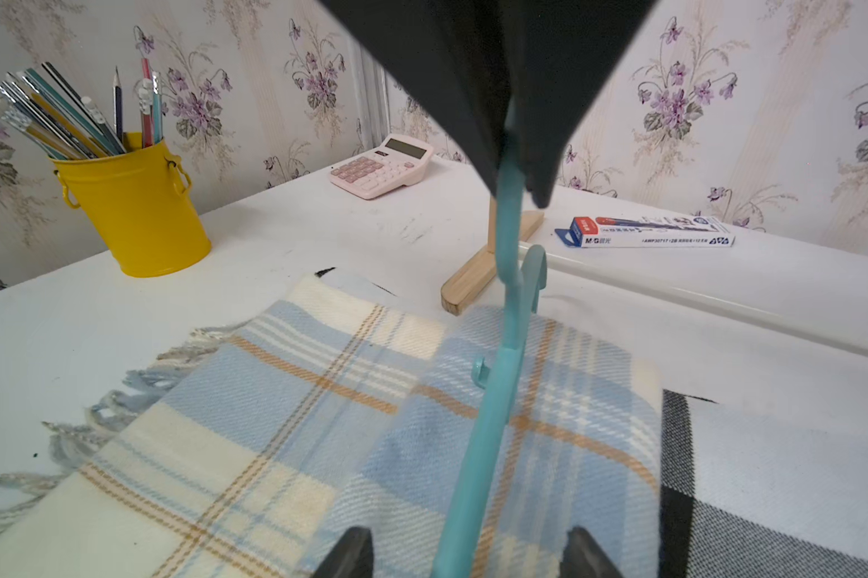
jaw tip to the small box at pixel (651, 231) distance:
44.7 cm
